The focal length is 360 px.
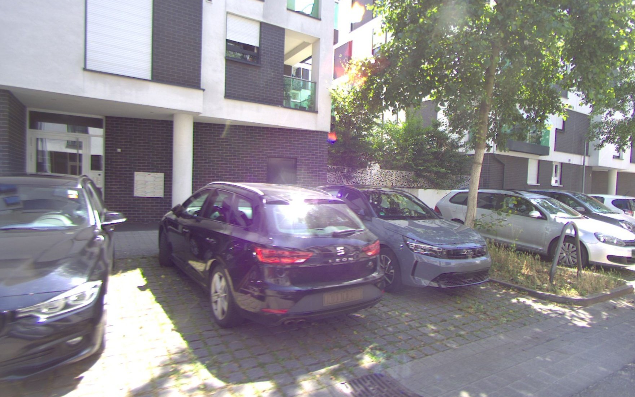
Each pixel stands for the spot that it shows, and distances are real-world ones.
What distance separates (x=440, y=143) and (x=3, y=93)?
14177 millimetres

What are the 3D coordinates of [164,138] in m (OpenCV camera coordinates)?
(-4.60, -1.74, 10.62)

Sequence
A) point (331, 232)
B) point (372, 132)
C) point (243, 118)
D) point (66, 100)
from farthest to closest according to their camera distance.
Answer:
point (372, 132)
point (243, 118)
point (66, 100)
point (331, 232)

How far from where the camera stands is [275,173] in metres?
11.6

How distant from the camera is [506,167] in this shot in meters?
17.4

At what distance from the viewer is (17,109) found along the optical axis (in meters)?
8.91

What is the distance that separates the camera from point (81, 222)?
14.6ft

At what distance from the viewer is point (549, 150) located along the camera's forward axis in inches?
761

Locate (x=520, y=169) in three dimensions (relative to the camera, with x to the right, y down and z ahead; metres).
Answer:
(10.27, -1.43, 18.09)

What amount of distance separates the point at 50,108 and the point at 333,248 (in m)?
10.1

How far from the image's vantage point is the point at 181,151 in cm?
953

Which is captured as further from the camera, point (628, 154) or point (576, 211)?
point (628, 154)

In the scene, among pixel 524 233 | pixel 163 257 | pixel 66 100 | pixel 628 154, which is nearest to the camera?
pixel 163 257

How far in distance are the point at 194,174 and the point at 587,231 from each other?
993 cm

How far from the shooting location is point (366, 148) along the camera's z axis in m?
13.0

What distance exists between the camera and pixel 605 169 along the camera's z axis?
2389 centimetres

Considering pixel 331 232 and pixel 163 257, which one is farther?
pixel 163 257

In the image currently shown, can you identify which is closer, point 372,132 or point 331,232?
point 331,232

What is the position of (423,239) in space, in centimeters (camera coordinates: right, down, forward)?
(141, 52, 477)

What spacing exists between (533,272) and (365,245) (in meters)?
3.88

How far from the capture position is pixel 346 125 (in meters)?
12.4

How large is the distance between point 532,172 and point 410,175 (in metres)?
9.12

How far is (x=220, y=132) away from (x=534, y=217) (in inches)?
341
